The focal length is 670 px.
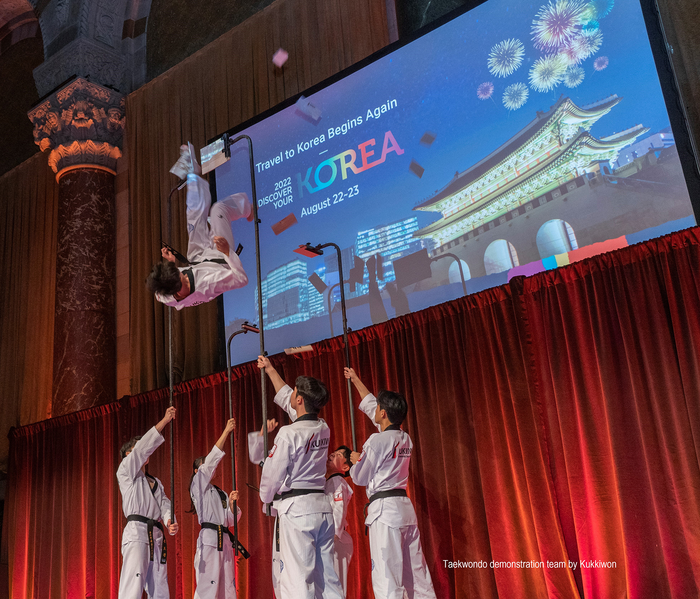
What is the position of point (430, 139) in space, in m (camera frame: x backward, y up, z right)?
(-5.38, 1.29, 0.65)

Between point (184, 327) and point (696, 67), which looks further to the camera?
point (184, 327)

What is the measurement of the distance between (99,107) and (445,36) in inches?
186

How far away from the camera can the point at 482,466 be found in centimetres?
447

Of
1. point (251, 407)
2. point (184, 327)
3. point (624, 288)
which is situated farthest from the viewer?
point (184, 327)

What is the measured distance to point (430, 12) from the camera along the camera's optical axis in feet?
21.0

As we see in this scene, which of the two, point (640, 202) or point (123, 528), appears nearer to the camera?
point (640, 202)

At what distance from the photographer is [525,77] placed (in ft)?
16.3

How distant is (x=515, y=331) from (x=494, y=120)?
1.64m

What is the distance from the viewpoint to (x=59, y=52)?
825cm

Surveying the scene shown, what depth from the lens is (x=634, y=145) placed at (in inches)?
172

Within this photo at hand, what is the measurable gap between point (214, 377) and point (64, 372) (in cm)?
223

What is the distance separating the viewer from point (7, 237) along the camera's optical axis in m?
9.47

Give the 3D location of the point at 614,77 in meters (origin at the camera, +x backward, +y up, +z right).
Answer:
(-4.54, 1.51, 1.80)

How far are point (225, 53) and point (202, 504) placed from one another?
5.10 metres

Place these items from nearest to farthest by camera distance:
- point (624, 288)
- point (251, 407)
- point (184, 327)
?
point (624, 288) → point (251, 407) → point (184, 327)

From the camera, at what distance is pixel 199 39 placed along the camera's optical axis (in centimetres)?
820

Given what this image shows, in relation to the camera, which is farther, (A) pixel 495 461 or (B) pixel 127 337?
(B) pixel 127 337

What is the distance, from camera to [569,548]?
413 cm

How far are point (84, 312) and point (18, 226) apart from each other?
2697mm

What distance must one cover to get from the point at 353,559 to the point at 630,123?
143 inches

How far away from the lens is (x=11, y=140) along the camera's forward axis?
32.6ft

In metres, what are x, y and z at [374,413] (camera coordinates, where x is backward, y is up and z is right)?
(-4.25, -0.73, 0.15)
